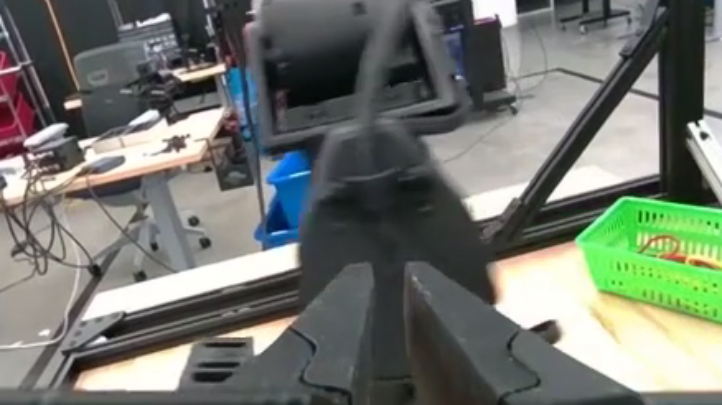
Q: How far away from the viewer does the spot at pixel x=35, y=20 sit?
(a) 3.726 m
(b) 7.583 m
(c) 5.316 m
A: (a)
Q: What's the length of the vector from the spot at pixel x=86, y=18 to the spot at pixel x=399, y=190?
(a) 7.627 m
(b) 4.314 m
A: (b)
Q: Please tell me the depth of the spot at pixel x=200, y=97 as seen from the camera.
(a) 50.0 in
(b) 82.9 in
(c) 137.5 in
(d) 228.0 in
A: (c)
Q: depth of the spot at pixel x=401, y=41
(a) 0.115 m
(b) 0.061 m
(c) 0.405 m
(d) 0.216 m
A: (d)
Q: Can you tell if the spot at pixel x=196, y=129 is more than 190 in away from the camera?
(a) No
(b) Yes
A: (a)
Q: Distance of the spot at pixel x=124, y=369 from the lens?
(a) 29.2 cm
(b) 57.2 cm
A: (b)
